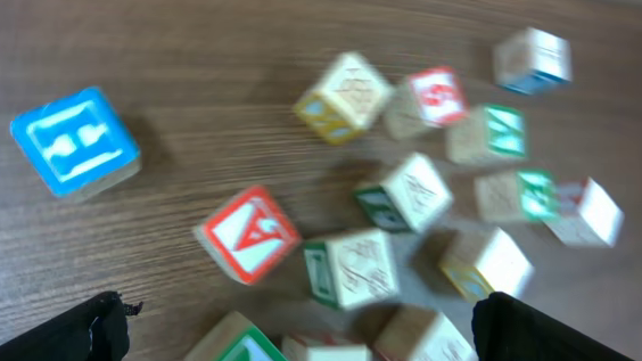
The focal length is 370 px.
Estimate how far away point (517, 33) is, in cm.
29.4
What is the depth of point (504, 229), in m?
0.25
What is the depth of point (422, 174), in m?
0.19
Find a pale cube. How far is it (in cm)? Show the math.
Pixel: (585, 226)
Edge pixels: (578, 245), (595, 183)
Size in the image = sqrt((595 - 578)^2 + (245 - 183)^2) = 64 px
True size: about 4.4 cm
Depth = focal length * true size / size in the image = 370 * 4.4 / 64 = 25.4 cm
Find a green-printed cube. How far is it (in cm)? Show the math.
Pixel: (515, 193)
Edge pixels: (516, 171), (516, 221)
Size in the image = 221 - 171 = 50 px
True size: about 3.0 cm
Depth = focal length * true size / size in the image = 370 * 3.0 / 50 = 22.2 cm
